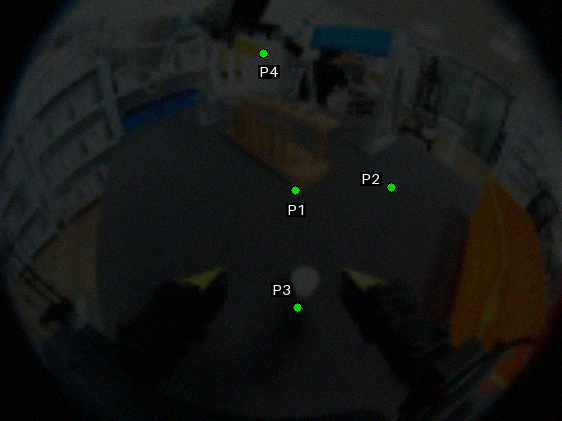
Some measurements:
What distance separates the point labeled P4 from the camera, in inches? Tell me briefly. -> I'd estimate 77.6 in.
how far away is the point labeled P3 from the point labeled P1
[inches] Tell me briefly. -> Somewhere around 5.8 in.
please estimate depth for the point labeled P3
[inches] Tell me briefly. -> That's 5.5 in.
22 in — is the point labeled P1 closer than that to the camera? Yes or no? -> yes
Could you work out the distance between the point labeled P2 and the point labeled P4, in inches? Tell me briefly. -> That's roughly 108.6 in.
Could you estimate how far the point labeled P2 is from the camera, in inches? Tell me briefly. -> I'd estimate 10.1 in.
